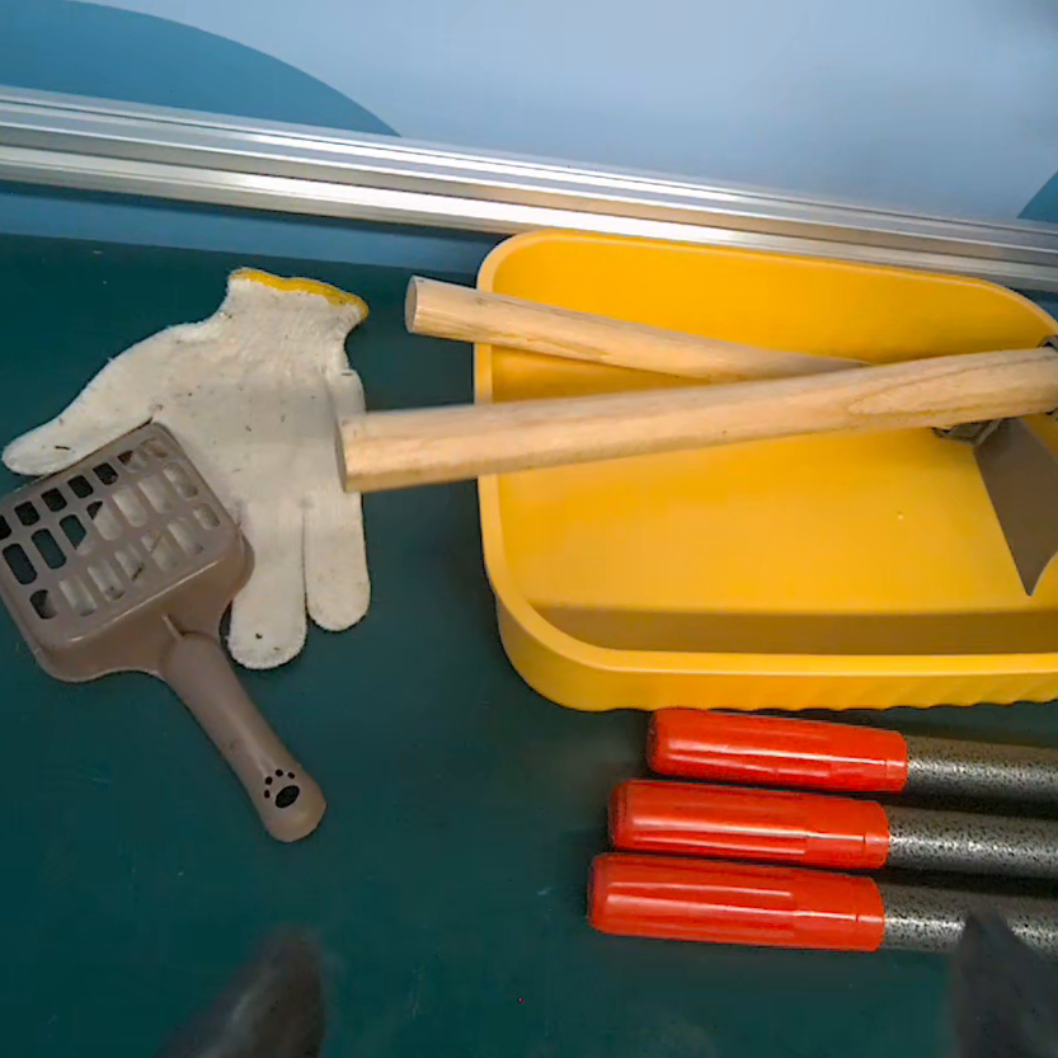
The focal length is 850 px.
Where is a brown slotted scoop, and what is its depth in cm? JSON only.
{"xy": [117, 556], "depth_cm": 33.5}
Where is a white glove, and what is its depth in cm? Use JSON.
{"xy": [244, 376], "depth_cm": 41.9}
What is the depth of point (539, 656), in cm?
32.4
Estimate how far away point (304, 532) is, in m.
0.376
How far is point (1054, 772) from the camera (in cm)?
37.7
